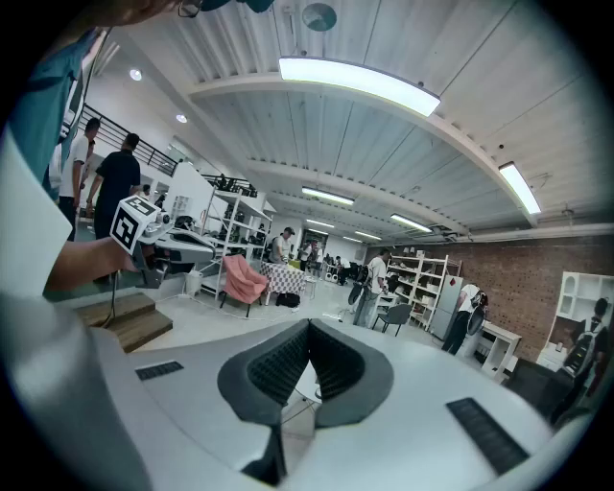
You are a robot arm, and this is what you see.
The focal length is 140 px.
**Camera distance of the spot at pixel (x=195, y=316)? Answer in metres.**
Approx. 2.341 metres.

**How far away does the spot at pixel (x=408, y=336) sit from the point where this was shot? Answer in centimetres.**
Approx. 358.7 centimetres.

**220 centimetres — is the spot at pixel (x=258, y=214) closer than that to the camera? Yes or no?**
No.

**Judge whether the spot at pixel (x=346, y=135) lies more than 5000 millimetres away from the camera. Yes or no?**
No.

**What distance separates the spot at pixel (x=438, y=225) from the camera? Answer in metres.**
Approx. 4.832 metres.

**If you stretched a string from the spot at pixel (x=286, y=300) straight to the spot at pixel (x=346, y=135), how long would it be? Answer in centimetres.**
Approx. 455.9 centimetres.

